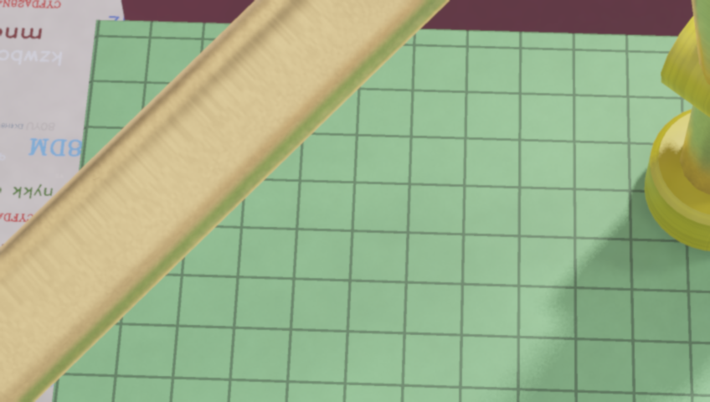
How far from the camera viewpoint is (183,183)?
682 millimetres

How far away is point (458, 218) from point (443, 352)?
0.255 feet

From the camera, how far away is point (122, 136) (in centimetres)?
69.3

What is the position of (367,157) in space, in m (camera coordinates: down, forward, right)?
(-0.023, 1.186, 0.007)

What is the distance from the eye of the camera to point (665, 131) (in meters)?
1.15

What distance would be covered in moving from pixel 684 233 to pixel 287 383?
21.8 centimetres

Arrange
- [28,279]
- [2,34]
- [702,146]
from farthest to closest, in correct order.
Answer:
[2,34], [702,146], [28,279]

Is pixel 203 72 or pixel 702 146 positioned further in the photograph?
pixel 702 146

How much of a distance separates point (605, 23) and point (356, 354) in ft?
1.21

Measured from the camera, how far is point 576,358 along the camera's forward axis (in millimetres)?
1129

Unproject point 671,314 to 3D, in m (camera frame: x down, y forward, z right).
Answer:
(0.058, 1.140, 0.162)

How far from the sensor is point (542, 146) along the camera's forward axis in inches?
46.79

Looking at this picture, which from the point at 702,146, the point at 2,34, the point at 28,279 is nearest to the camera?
the point at 28,279

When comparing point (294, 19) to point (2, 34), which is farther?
point (2, 34)

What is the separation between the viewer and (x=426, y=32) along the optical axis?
1.22 meters

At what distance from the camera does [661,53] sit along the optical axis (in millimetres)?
1216

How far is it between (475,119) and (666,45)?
11.5 centimetres

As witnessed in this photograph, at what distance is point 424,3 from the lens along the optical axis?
69.0 cm

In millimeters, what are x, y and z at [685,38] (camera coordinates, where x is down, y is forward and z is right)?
(-76, 1050, 156)

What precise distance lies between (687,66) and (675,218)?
0.373 ft

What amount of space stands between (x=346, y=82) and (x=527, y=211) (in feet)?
1.60

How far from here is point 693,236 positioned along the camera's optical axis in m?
1.14
